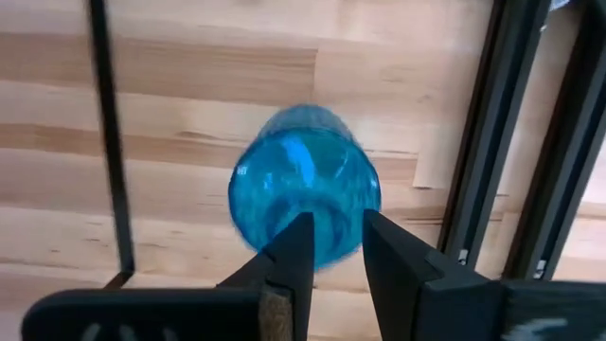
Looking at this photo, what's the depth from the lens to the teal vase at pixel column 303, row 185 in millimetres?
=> About 108 mm.
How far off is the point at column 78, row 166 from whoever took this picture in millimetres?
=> About 209 mm.
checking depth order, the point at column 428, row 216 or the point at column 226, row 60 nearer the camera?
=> The point at column 226, row 60.
